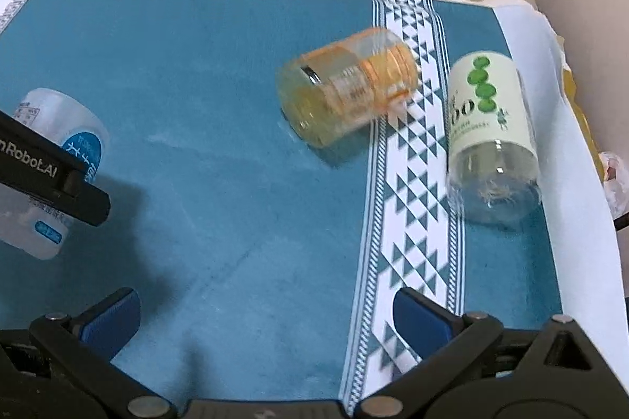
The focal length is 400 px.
1. In this photo, which edge of the green-labelled cup at x=489, y=126 faces toward the blue-labelled cup at x=41, y=116: left or right?
Left.
2. With 12 o'clock as straight ahead, which is closer to the direction of the green-labelled cup at x=489, y=126 for a viewer in front of the camera looking back at it: 3 o'clock or 9 o'clock?
9 o'clock.
3. Which thirds line would the blue cloth at x=204, y=136 have to cross the centre of the frame to reach: left or right?
Right.
